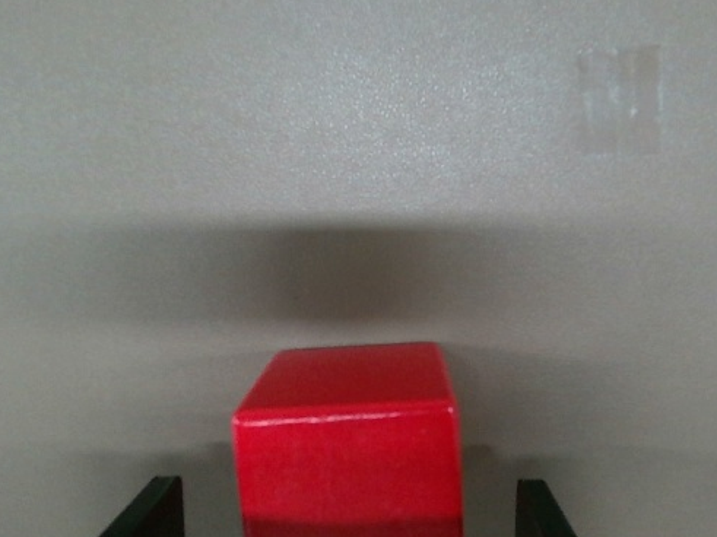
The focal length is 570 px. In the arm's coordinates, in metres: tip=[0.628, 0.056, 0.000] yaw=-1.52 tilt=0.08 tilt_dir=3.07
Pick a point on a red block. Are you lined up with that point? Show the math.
Red block: at (349, 473)
Where the gripper would land: (351, 491)
Gap right in the image ≈ 0.002 m
Gap up in the image ≈ 0.026 m
Image right, in the arm's axes = (cos(yaw), sin(yaw)) = (cos(-1.52), sin(-1.52)) = (0.051, -0.999)
Image up, in the arm's axes = (-sin(yaw), cos(yaw)) = (0.999, 0.051)
Move = gap right × image right + gap up × image up = 0.002 × (0.051, -0.999) + 0.026 × (0.999, 0.051) = (0.026, -0.001) m
New position = tip + move = (0.628, 0.056) + (0.026, -0.001) = (0.654, 0.055) m
Distance to move = √(0.026² + (-0.001)²) = 0.026 m
Lined up (within 0.02 m)? 0.026 ≥ 0.02, so no
